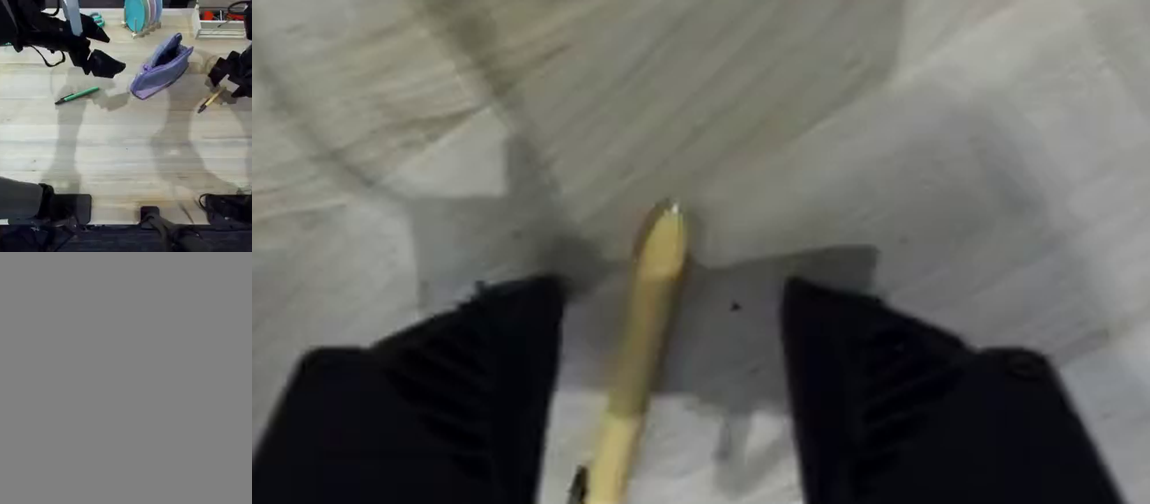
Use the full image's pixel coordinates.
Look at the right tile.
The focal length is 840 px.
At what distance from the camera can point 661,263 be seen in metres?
0.20

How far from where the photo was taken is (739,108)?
18.4cm

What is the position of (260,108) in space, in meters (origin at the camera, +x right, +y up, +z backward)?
(-0.097, 0.032, -0.181)

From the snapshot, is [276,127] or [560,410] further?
[560,410]

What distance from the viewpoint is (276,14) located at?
17.2 cm

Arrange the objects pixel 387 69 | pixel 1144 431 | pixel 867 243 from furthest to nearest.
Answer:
pixel 1144 431
pixel 867 243
pixel 387 69

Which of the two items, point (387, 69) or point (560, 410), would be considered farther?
point (560, 410)

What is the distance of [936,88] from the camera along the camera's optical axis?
0.602 feet

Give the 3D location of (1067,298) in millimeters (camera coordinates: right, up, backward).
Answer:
(89, -11, -208)

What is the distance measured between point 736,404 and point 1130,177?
4.23 inches

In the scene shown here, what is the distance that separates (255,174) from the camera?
0.19 meters

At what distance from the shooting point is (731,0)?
0.17m

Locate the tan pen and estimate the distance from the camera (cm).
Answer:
(637,357), 20.8 cm

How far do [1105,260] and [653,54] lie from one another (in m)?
0.12

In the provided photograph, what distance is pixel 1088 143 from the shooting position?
19.0cm

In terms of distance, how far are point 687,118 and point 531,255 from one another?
1.98 inches

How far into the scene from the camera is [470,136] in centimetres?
18.5

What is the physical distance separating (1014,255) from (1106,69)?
46mm
